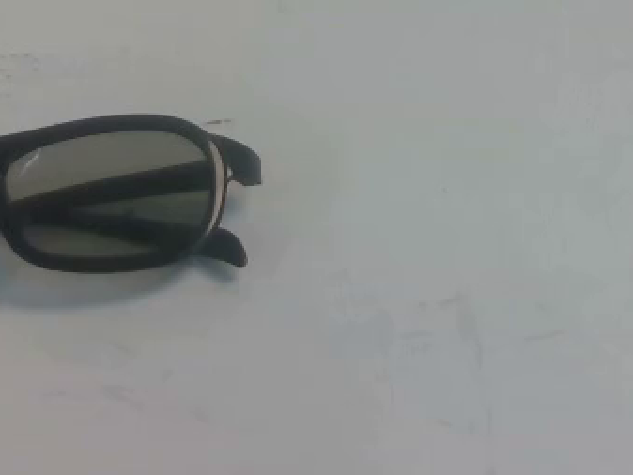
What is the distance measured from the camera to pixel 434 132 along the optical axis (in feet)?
1.17

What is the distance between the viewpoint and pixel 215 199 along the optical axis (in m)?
0.31

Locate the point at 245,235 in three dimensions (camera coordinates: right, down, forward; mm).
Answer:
(-21, -1, 329)

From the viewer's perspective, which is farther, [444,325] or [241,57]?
[241,57]

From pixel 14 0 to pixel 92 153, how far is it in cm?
13.2

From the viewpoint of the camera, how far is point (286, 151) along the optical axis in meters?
0.35

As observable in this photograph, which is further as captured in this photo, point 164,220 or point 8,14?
point 8,14

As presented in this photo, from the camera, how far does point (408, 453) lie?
0.892 feet

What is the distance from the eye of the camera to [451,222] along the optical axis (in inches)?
12.91

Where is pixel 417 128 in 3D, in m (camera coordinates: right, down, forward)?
(0.032, -0.035, 0.359)

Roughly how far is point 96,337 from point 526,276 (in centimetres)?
11.8

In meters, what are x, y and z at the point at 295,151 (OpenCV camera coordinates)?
(-0.007, -0.027, 0.355)

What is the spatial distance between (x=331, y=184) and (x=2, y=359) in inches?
4.19

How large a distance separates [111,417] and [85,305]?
0.132 feet

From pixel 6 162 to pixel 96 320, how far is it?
52mm

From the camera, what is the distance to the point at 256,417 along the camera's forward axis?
28.2 centimetres

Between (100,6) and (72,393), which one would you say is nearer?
(72,393)

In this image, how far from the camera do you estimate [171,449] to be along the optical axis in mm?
277

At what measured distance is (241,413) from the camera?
0.28 m

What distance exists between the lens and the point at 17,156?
12.55 inches

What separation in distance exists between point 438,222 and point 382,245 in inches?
0.74
